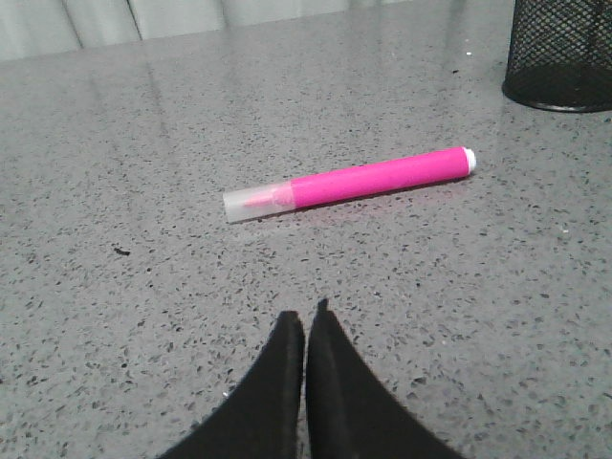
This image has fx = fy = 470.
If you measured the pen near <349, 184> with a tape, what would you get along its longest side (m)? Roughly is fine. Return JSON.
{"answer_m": 0.13}

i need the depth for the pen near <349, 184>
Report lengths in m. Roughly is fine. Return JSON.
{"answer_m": 0.23}

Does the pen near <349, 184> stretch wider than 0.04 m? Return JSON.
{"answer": false}

